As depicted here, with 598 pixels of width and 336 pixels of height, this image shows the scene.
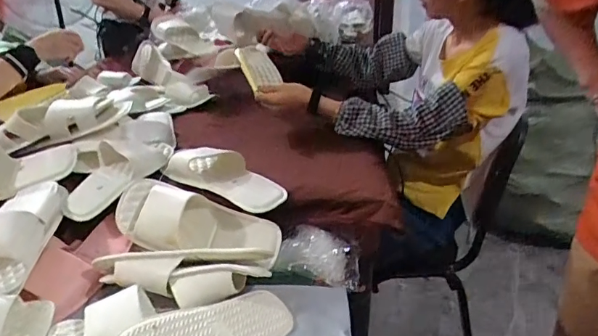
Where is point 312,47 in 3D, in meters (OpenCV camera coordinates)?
(0.035, -0.312, 1.205)

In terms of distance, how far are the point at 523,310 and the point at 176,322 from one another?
5.112ft

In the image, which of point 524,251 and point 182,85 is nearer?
point 182,85

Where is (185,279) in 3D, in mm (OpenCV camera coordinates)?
(-153, 149, 628)

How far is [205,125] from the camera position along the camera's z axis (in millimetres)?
1160

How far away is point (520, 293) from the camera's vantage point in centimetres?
176.3

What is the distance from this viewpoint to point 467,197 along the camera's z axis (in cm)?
117.3

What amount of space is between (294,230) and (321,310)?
14.4 centimetres

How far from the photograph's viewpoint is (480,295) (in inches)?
69.07

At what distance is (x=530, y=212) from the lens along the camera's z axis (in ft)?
5.757

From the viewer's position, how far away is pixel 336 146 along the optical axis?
1.058 metres

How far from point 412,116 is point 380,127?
0.070 meters

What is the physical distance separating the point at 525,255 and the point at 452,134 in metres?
1.064

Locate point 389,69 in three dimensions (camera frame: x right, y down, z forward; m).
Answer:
(0.257, -0.280, 1.321)

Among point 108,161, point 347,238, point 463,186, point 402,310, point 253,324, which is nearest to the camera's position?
point 253,324

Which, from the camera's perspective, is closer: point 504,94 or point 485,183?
point 504,94

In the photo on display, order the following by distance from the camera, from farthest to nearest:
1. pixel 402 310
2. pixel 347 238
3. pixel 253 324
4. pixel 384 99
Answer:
pixel 402 310, pixel 384 99, pixel 347 238, pixel 253 324

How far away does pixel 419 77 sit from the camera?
4.231 ft

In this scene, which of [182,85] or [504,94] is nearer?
[504,94]

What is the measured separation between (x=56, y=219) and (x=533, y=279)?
1688 mm

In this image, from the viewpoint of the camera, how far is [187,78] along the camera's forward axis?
1248 mm

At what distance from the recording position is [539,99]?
64.07 inches

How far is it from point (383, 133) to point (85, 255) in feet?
2.016
